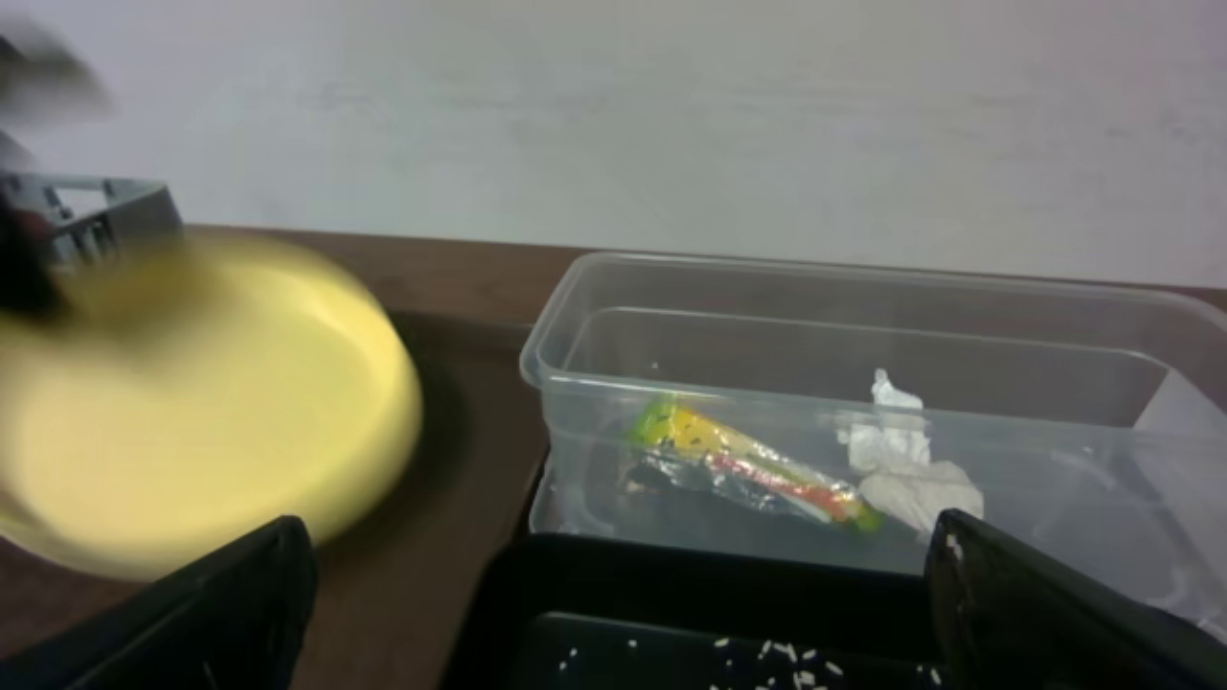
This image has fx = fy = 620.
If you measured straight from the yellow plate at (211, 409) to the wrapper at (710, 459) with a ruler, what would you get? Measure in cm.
25.0 centimeters
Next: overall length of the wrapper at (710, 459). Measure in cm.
10.6 centimeters
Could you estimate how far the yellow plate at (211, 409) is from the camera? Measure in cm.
31.4 centimeters
